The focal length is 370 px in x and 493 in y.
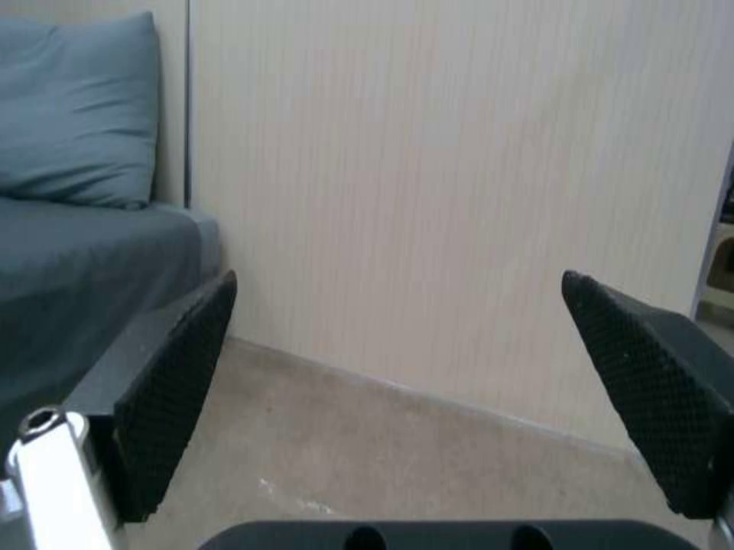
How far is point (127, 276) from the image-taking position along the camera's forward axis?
759 millimetres

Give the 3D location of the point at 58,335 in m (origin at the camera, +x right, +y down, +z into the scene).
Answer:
(-0.527, 0.075, 0.632)

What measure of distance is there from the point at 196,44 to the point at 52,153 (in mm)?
406

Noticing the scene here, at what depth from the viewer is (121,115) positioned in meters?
0.972

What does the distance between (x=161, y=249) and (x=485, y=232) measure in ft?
2.493

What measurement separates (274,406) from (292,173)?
462 millimetres

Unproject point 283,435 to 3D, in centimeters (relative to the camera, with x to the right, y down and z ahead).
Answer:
(-18.6, 26.1, 81.9)

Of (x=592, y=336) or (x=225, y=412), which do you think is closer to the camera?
(x=592, y=336)

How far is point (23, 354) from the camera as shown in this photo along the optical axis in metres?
0.582

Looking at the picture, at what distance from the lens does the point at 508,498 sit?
2.455ft

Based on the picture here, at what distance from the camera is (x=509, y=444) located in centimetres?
90.2

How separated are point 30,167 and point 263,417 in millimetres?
698

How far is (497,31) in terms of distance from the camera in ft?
2.681

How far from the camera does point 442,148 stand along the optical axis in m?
0.897

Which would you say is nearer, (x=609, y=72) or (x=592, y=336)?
(x=592, y=336)

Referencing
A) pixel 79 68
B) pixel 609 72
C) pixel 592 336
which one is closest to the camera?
pixel 592 336

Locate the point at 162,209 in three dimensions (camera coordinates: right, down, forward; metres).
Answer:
(-0.562, -0.139, 1.017)

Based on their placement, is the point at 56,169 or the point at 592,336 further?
the point at 56,169

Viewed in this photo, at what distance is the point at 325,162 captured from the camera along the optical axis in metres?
0.983

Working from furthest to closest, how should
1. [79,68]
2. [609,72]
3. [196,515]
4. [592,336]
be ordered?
[79,68], [609,72], [196,515], [592,336]

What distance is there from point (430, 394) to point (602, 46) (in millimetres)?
730

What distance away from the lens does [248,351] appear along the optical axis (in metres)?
1.097

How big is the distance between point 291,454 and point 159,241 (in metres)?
0.472
